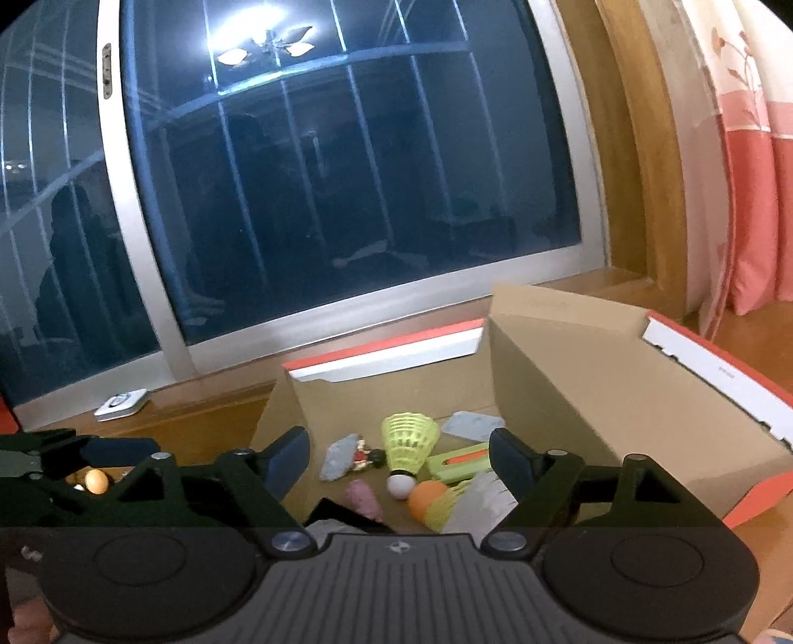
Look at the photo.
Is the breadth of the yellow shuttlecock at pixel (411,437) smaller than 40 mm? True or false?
False.
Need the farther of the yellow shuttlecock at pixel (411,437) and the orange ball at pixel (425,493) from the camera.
The yellow shuttlecock.
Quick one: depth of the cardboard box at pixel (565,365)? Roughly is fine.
About 11 in.
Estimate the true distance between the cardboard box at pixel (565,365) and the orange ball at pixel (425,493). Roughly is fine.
About 6 in.
